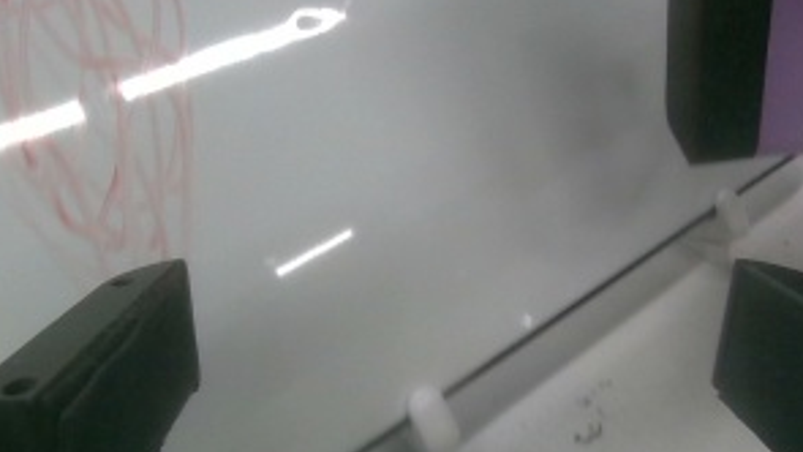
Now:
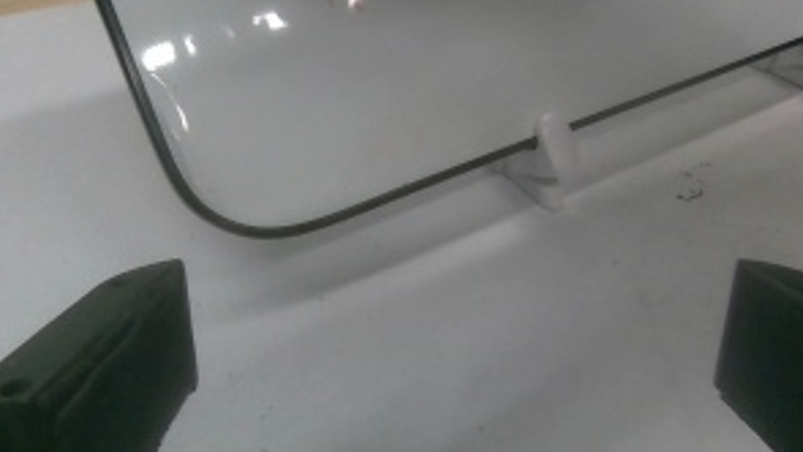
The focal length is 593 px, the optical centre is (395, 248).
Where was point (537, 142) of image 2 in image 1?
[410, 424]
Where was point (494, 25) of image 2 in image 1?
[348, 308]
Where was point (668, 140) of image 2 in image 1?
[567, 350]
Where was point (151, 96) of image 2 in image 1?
out of view
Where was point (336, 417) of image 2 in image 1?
out of view
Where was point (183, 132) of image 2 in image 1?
out of view
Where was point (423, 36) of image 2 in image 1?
[264, 344]
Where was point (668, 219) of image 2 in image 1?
out of view
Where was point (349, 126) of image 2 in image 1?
out of view
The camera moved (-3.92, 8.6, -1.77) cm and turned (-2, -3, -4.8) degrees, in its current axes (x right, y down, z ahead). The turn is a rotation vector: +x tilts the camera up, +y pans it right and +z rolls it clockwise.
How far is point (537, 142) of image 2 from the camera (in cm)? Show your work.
In image 1: (410, 424)
Lens distortion: small
With the camera's turn undone = (410, 424) rotated by (2, 3, 4.8) degrees = (427, 404)
Shift in y = 404 - 142 = 262 px
Pixels from centre = 404 - 248 = 156 px
Depth = (focal length · move down - pixels from centre · move ahead) / shift = (593 · 8.6 - 156 · (-1.77)) / 262 = (5099.8 - (-276.12)) / 262 = 5375.92 / 262 = 20.5 cm
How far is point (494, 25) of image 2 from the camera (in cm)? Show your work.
In image 1: (348, 308)
Lens distortion: small
With the camera's turn undone = (348, 308) rotated by (2, 3, 4.8) degrees = (375, 284)
Shift in y = 284 - 25 = 259 px
Pixels from centre = 284 - 248 = 36 px
Depth = (focal length · move down - pixels from centre · move ahead) / shift = (593 · 8.6 - 36 · (-1.77)) / 259 = (5099.8 - (-63.72)) / 259 = 5163.52 / 259 = 19.9 cm
